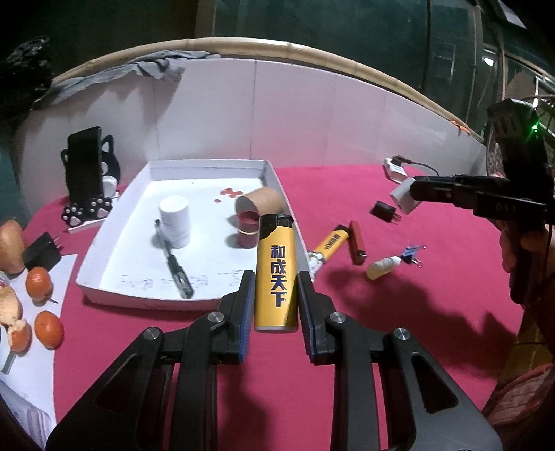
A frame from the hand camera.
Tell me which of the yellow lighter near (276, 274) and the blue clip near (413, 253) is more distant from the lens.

The blue clip

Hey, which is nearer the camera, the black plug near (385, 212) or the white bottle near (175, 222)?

The white bottle

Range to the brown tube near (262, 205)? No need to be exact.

Approximately 0.28 m

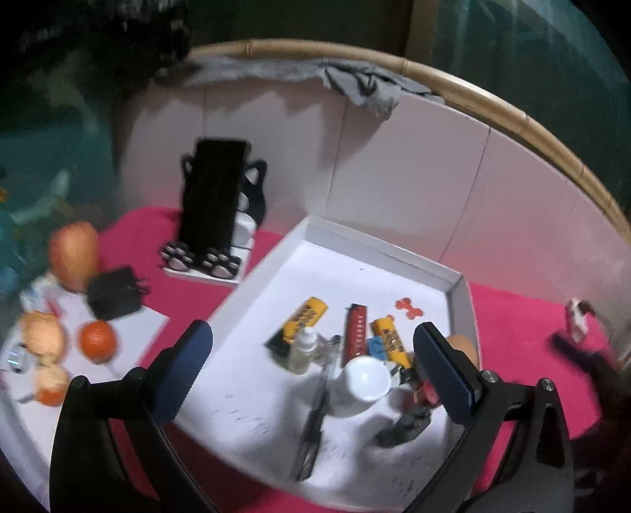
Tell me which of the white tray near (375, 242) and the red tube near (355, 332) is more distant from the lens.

The white tray

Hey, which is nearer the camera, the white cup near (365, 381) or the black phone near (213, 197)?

The white cup

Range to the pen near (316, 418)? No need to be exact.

Approximately 0.17 m

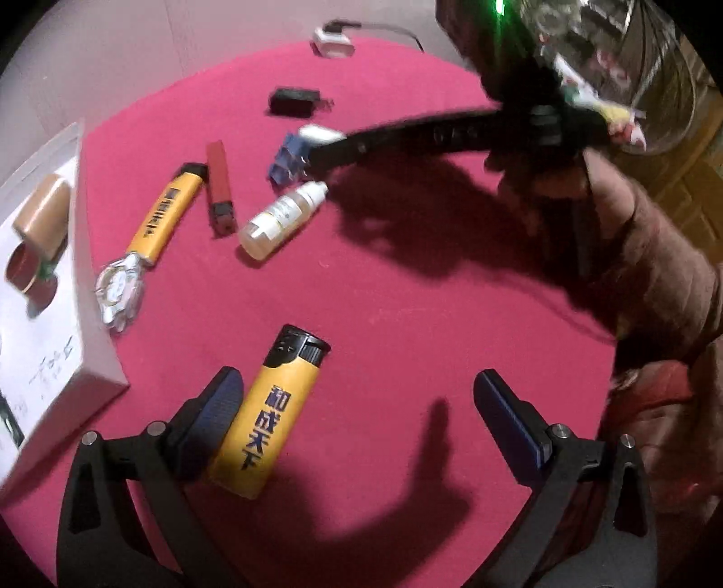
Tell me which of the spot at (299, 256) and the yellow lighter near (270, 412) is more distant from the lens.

The spot at (299, 256)

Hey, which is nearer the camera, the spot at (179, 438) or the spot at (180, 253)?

The spot at (179, 438)

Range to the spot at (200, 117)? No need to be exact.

Approximately 0.20 m

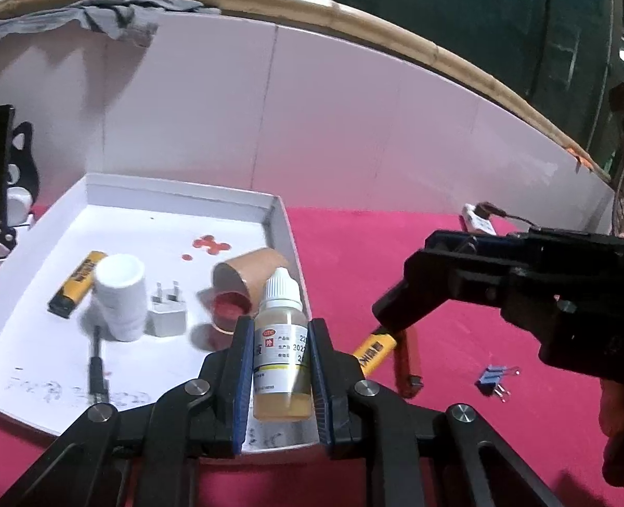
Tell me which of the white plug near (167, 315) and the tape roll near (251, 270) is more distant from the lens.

The tape roll

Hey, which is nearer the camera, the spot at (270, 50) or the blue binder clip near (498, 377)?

The blue binder clip near (498, 377)

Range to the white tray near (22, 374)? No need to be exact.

Approximately 0.14 m

